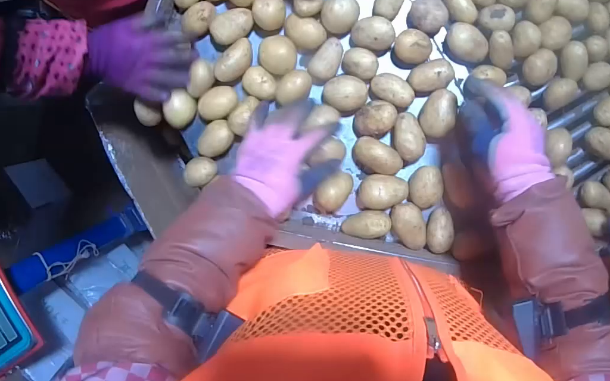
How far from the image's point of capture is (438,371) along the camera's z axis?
193 millimetres

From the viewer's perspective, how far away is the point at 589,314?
0.861 feet

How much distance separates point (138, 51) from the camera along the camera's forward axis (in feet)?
1.503

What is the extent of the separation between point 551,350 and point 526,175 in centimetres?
18.2

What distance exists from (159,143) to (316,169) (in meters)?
0.459

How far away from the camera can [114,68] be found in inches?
18.11

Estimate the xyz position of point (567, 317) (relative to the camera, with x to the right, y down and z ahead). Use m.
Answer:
(0.251, 0.126, 0.273)

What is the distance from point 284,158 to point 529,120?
0.295 metres

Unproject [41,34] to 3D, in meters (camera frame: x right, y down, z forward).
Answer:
(-0.345, -0.198, 0.352)

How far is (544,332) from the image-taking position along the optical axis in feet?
0.935

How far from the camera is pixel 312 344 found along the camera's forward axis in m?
0.224

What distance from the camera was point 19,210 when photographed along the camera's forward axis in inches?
45.58

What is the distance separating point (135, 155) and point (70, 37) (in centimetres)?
36.9

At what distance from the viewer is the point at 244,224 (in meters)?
0.410

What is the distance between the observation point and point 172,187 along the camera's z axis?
2.649 ft

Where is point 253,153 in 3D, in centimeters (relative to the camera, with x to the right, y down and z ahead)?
(-6.6, -4.8, 46.5)
